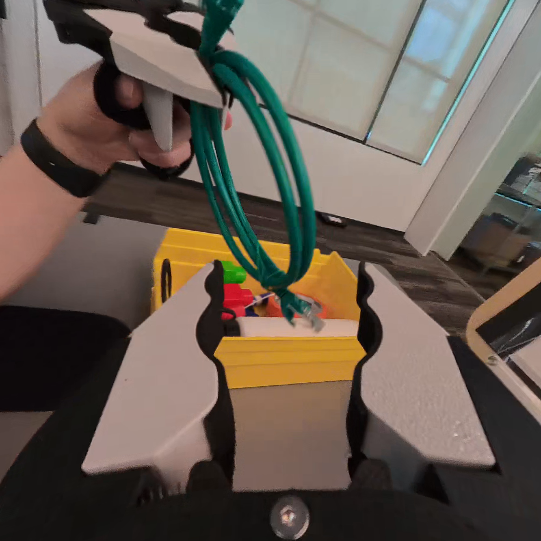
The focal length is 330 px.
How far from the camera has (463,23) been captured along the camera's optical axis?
2675 mm

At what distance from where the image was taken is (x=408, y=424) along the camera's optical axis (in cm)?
6.4

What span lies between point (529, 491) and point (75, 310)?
0.48m

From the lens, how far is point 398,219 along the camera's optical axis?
3536 mm

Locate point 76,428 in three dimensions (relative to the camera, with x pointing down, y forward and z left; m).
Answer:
(0.033, 0.068, 0.040)

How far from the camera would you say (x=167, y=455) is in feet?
0.20

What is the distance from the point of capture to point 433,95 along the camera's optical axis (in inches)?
115.41

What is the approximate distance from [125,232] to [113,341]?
0.29 meters

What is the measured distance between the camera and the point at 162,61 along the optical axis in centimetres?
15.8

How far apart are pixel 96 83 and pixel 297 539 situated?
0.23 meters

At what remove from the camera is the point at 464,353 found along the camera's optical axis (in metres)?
0.08

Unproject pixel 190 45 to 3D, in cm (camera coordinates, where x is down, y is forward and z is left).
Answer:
(-12.5, 19.7, 4.4)

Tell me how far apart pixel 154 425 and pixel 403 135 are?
3519mm

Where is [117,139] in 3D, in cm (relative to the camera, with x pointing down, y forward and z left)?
(-9.7, 26.5, 11.4)

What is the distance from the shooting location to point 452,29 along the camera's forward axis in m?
2.68

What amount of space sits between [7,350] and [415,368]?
401 millimetres

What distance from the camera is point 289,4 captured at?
2408 millimetres
